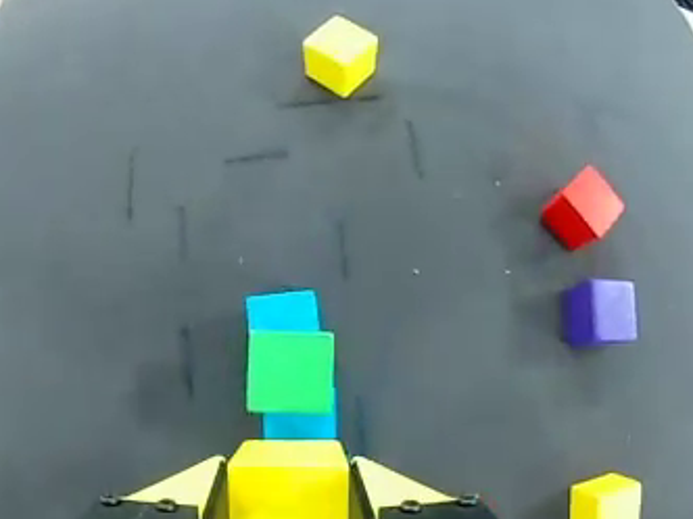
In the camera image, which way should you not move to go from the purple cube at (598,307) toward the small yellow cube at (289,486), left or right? right
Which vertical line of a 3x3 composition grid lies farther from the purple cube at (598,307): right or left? left
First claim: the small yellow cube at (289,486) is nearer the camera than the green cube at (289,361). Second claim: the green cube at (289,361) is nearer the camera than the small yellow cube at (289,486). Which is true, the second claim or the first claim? the first claim
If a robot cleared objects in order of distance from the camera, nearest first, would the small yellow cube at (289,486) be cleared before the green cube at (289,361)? yes
